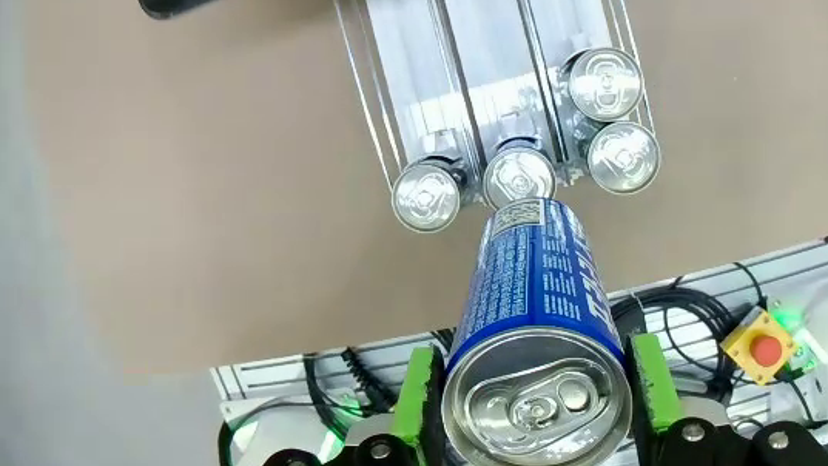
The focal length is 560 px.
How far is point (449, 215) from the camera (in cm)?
41.6
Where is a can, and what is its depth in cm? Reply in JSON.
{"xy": [531, 323], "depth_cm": 13.2}
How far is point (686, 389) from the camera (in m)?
0.688
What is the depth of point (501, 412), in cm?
13.1
